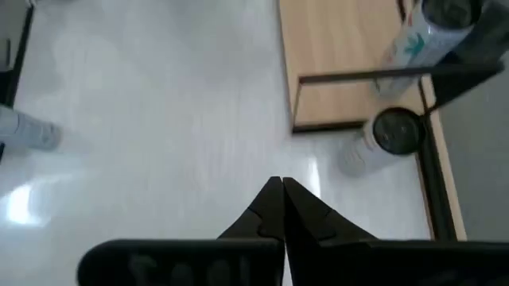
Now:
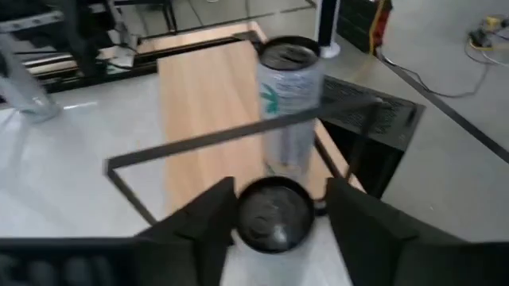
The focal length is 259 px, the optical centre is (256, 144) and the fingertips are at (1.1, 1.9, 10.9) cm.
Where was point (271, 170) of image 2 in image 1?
[378, 88]
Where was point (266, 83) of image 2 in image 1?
[420, 34]
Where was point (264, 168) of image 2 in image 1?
[373, 85]
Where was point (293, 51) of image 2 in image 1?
[452, 6]
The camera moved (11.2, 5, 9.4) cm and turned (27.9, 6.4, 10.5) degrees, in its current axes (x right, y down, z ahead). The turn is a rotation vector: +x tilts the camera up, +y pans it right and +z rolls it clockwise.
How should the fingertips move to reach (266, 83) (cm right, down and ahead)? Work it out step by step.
Match in image 1: (420, 34)
Lens distortion: small
Corrected for the turn = (420, 34) rotated by (-27.9, -6.4, -10.5) degrees = (361, 147)
Disparity in x = 361 - 266 = 95 px
Pixels from centre = 361 - 256 = 105 px
Depth = (focal length * move right - pixels from centre * move ahead) / disparity = (259 * 11.2 - 105 * 9.4) / 95 = (2900.8 - 987) / 95 = 1913.8 / 95 = 20.1 cm
Right of the camera = (x - centre x) * depth / focal length = (266 - 256) * 20.1 / 259 = 0.8 cm
Down from the camera = (y - centre y) * depth / focal length = (83 - 144) * 20.1 / 259 = -4.7 cm
From the fingertips = (right, down, depth) - fingertips = (0.8, -4.7, 20.1) - (1.1, 1.9, 10.9) = (-0.3, -6.6, 9.2) cm
Between the fingers? no
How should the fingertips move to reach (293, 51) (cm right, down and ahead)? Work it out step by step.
Match in image 1: (452, 6)
Lens distortion: small
Corrected for the turn = (452, 6) rotated by (-27.9, -6.4, -10.5) degrees = (376, 123)
Disparity in x = 376 - 293 = 83 px
Pixels from centre = 376 - 256 = 120 px
Depth = (focal length * move right - pixels from centre * move ahead) / disparity = (259 * 11.2 - 120 * 9.4) / 83 = (2900.8 - 1128) / 83 = 1772.8 / 83 = 21.4 cm
Right of the camera = (x - centre x) * depth / focal length = (293 - 256) * 21.4 / 259 = 3.1 cm
Down from the camera = (y - centre y) * depth / focal length = (51 - 144) * 21.4 / 259 = -7.7 cm
From the fingertips = (right, down, depth) - fingertips = (3.1, -7.7, 21.4) - (1.1, 1.9, 10.9) = (2.0, -9.6, 10.5) cm
Between the fingers? no
